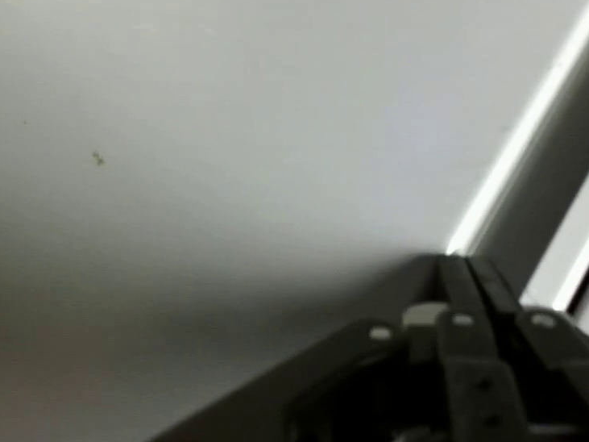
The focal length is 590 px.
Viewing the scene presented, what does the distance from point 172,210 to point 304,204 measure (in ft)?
0.141

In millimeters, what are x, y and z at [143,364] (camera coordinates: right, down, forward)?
(-46, 44, 186)

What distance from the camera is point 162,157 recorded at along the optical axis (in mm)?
199

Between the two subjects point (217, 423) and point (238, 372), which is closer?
point (217, 423)

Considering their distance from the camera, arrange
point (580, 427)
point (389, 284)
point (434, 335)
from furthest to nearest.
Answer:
1. point (389, 284)
2. point (434, 335)
3. point (580, 427)

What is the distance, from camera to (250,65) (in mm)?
201

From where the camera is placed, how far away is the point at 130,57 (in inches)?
8.25

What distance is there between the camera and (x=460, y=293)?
0.457 feet

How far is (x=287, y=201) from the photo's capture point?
0.619 ft

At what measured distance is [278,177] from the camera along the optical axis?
191 millimetres

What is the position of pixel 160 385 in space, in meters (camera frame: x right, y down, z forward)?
(-0.040, 0.050, 0.183)

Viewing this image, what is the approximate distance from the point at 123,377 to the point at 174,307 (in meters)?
0.026

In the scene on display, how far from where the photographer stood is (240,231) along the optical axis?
18.9 centimetres

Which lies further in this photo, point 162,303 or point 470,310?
point 162,303

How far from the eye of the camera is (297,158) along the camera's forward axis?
0.191 meters

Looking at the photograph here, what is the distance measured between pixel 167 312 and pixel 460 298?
94 millimetres

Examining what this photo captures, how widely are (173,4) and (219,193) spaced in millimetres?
70

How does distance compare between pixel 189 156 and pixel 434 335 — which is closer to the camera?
pixel 434 335

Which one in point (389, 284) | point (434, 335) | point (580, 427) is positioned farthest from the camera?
point (389, 284)

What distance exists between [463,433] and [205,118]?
0.144m

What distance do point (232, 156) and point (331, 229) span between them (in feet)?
0.134

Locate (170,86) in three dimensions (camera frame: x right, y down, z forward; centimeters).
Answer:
(-4.1, -4.5, 20.4)

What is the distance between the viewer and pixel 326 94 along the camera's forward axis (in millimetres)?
194
